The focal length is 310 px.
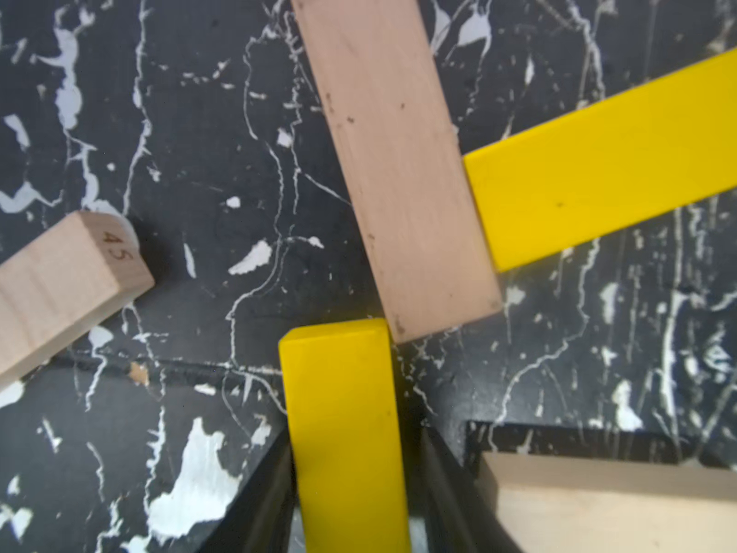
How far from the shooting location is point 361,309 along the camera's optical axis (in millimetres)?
95

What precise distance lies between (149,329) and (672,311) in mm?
157

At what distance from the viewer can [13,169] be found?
94mm

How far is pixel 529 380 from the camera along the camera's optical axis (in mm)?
95

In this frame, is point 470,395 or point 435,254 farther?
point 470,395

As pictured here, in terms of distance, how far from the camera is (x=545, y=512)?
8.4 centimetres

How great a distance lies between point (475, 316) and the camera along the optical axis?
0.07 m

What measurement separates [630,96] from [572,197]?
25 mm

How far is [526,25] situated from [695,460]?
0.13m

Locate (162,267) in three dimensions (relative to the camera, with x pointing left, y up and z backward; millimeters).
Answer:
(65, 3, -96)

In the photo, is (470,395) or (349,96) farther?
(470,395)

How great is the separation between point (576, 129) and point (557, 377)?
0.06m

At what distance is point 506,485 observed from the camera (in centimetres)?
8.5

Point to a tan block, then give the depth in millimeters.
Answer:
[400, 167], 74 millimeters

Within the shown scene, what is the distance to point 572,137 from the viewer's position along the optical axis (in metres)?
0.07

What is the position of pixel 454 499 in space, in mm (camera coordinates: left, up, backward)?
(-19, -46, -71)

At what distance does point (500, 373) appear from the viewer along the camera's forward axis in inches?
3.73

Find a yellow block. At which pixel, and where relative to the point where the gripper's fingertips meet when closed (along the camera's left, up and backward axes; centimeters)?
[347, 407], offset (0.3, 1.7, 1.8)
